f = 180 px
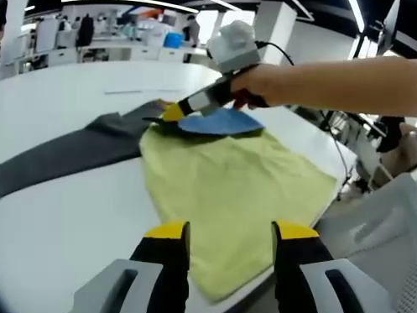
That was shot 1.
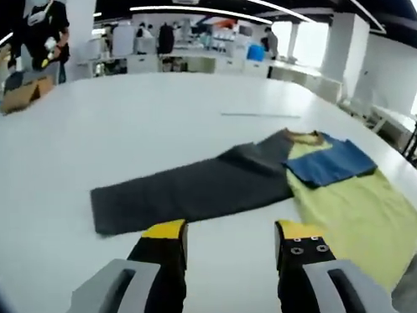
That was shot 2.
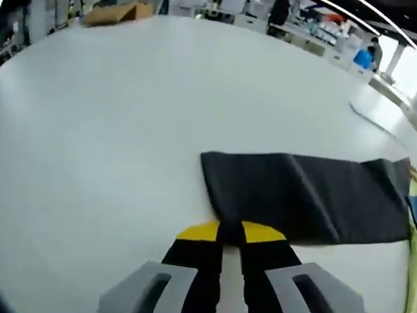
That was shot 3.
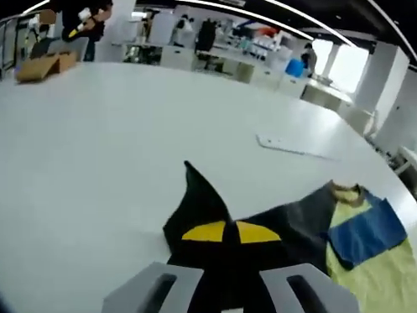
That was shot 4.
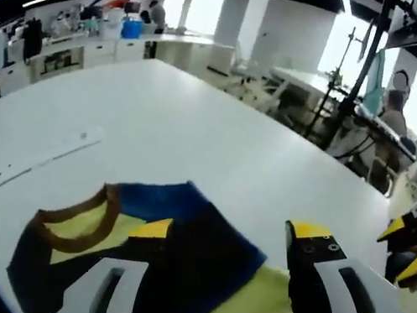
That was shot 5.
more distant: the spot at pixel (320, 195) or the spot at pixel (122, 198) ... the spot at pixel (320, 195)
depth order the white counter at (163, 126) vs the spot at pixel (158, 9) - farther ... the spot at pixel (158, 9)
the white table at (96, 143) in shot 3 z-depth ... 160mm
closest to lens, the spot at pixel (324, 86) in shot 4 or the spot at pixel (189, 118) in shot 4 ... the spot at pixel (189, 118) in shot 4
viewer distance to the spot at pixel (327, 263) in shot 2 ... 53mm
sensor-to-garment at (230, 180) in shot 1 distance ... 275mm
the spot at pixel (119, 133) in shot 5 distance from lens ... 323mm
